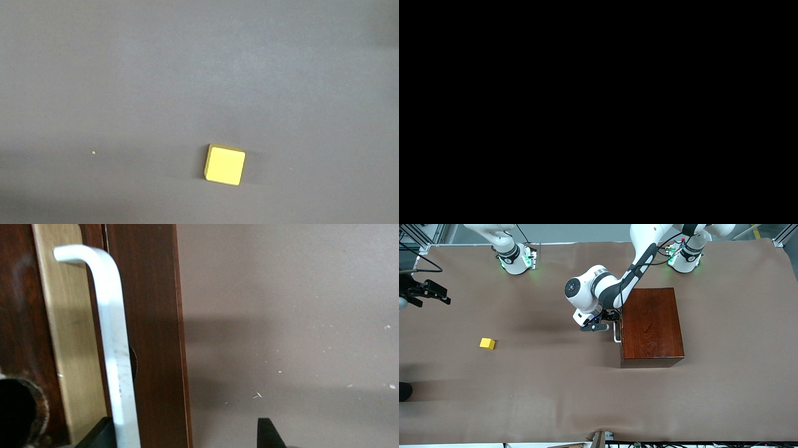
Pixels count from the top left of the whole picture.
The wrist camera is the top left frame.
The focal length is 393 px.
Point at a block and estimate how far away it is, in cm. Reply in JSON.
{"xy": [226, 164], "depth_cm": 57.3}
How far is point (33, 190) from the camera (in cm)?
63.8
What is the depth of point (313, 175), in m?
0.62
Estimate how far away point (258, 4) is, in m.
0.58
